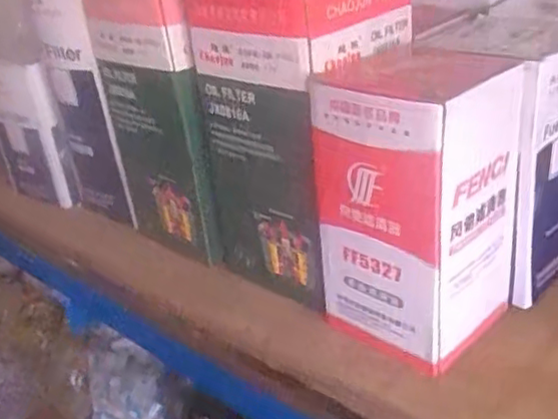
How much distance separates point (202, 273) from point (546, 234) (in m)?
0.239

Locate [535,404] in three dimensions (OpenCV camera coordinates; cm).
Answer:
(13.4, 10.2, 33.7)

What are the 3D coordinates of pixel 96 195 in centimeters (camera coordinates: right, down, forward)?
(-15.7, -1.2, 57.0)

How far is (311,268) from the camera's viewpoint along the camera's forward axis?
0.410 metres

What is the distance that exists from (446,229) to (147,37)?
23.3 cm

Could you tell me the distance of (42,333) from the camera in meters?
1.102

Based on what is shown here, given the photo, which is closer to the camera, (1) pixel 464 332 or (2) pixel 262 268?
(1) pixel 464 332

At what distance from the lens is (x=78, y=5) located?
47.9 centimetres

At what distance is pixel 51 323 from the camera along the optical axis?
109.8 centimetres

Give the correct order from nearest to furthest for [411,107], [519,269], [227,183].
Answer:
[411,107] < [519,269] < [227,183]

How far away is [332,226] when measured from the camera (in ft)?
1.222

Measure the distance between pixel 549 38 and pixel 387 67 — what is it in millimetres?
111

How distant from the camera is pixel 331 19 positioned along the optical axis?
344 mm

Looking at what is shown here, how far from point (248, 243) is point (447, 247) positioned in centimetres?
16.0

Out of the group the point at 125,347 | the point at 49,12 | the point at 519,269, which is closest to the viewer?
the point at 519,269

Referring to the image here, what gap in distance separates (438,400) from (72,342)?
0.862 m

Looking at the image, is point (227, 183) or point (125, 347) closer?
point (227, 183)

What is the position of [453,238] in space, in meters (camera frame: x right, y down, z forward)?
(0.088, 0.014, 0.329)

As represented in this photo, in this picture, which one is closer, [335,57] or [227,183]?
[335,57]

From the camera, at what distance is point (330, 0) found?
1.102 ft

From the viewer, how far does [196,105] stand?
1.398ft

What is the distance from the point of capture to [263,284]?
1.484 ft

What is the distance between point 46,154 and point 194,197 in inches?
7.86
